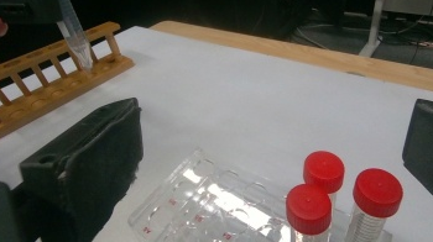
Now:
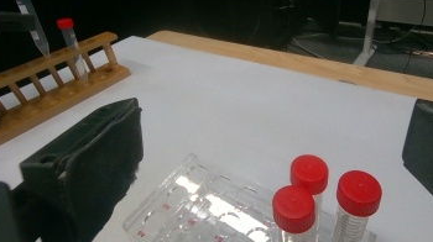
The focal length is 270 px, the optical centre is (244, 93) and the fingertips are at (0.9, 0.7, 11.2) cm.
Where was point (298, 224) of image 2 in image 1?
[313, 225]
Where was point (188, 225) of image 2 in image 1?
[195, 221]
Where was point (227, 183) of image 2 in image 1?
[234, 178]
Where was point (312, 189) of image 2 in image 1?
[327, 188]
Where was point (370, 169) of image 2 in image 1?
[386, 167]
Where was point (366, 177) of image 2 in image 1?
[386, 176]
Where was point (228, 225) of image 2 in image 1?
[236, 222]
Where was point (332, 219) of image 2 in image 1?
[346, 217]
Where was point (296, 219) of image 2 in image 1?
[312, 220]
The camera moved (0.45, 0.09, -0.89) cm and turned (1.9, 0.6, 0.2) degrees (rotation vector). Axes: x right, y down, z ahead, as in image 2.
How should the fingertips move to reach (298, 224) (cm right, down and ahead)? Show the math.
Match in image 1: (313, 225)
Lens distortion: small
With the camera's turn undone = (313, 225) rotated by (-1.9, -0.6, -0.2) degrees = (312, 236)
Parallax in x = 312 − 298 = 14 px
Pixels from centre = 312 − 244 = 68 px
Depth = (focal length × move right − pixels from centre × move ahead) ÷ parallax = (270 × 0.45 − 68 × (-0.89)) ÷ 14 = (121.5 − (-60.52)) ÷ 14 = 182.02 ÷ 14 = 13.0 cm
Right of the camera = (x − centre x) × depth ÷ focal length = (298 − 244) × 13.0 ÷ 270 = 2.6 cm
Down from the camera = (y − centre y) × depth ÷ focal length = (224 − 93) × 13.0 ÷ 270 = 6.3 cm
Offset = (right, down, depth) − fingertips = (2.6, 6.3, 13.0) − (0.9, 0.7, 11.2) = (1.7, 5.6, 1.8) cm
Between the fingers? no
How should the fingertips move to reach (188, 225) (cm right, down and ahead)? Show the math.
Match in image 1: (195, 221)
Lens distortion: small
With the camera's turn undone = (195, 221) rotated by (-1.9, -0.6, -0.2) degrees = (192, 233)
Parallax in y = 233 − 225 = 8 px, too small to triangulate
Depth ≈ 18.5 cm
Right of the camera ≈ -3.9 cm
Down from the camera ≈ 9.2 cm
Offset = (right, down, depth) − fingertips = (-3.9, 9.2, 18.5) − (0.9, 0.7, 11.2) = (-4.8, 8.5, 7.3) cm
Between the fingers? no
